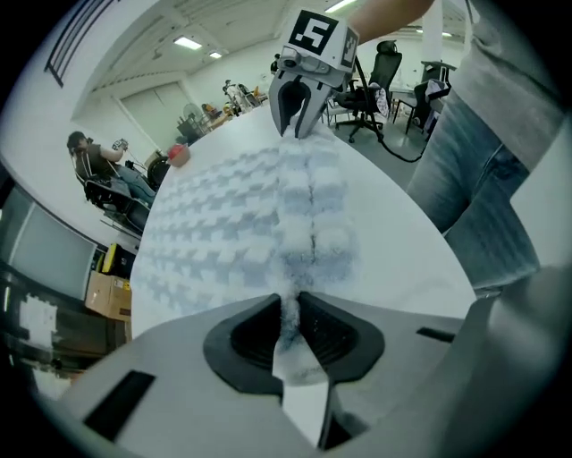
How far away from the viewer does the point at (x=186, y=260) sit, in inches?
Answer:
about 6.9 inches
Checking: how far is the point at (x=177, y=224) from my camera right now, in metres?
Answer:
about 0.228 metres
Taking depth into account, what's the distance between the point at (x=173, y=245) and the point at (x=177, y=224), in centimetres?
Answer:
about 5.0 centimetres
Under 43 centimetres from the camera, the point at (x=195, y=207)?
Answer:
yes
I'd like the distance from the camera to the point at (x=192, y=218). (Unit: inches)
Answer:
about 8.5 inches
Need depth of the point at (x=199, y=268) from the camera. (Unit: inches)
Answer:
about 6.3 inches
